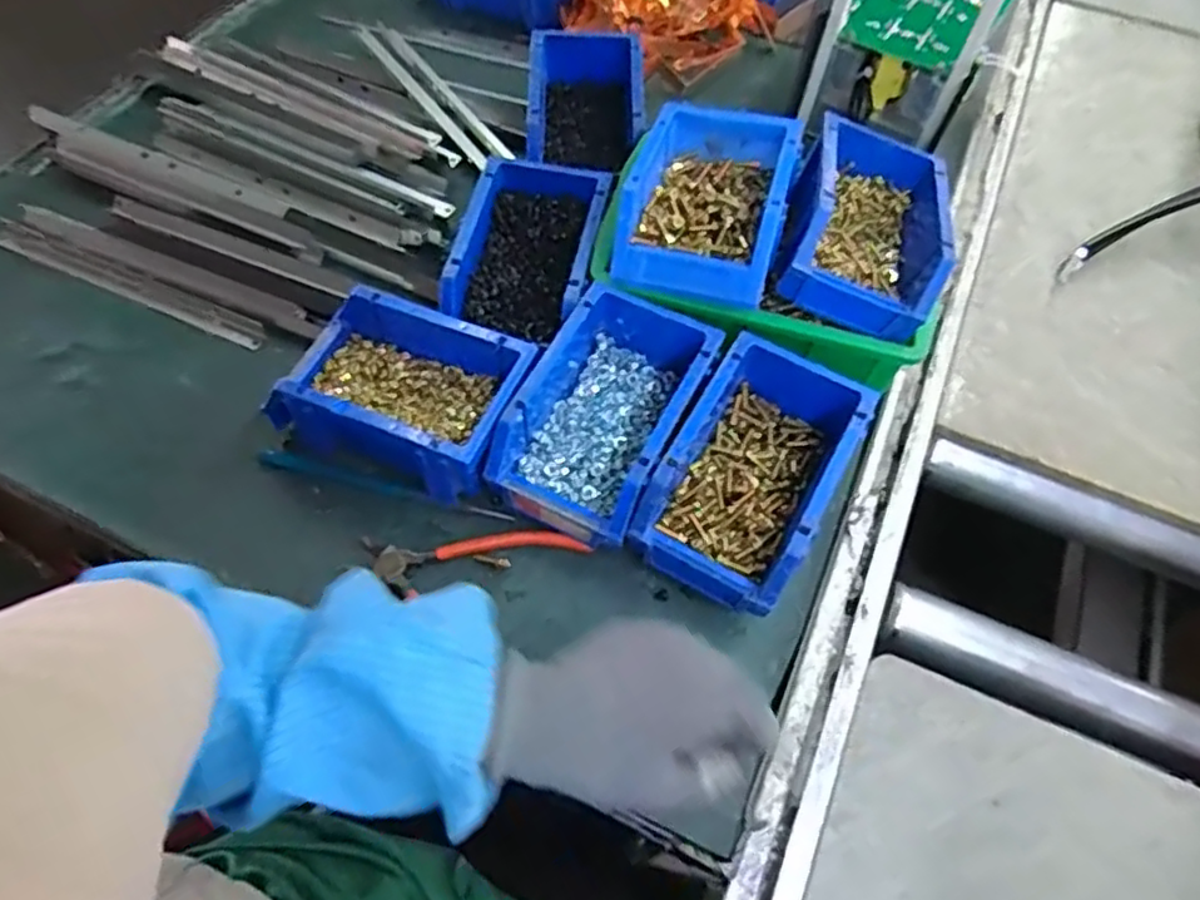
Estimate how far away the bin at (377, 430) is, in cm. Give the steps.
Edge pixels: (269, 391), (480, 474)
True span ≈ 15.4 cm
Span in the image = √((480 - 269)² + (474 - 391)²) = 227 px
Focal length ≈ 740 px
Depth = focal length · true span / span in the image = 740 · 15.4 / 227 = 50.2 cm
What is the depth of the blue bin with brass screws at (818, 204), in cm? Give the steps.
Edge pixels: (909, 146), (832, 324)
True span ≈ 13.8 cm
Span in the image = √((909 - 832)² + (324 - 146)²) = 194 px
Depth = focal length · true span / span in the image = 740 · 13.8 / 194 = 52.6 cm
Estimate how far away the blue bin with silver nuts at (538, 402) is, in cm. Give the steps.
Edge pixels: (651, 303), (541, 522)
True span ≈ 16.7 cm
Span in the image = √((651 - 541)² + (522 - 303)²) = 245 px
Depth = focal length · true span / span in the image = 740 · 16.7 / 245 = 50.4 cm
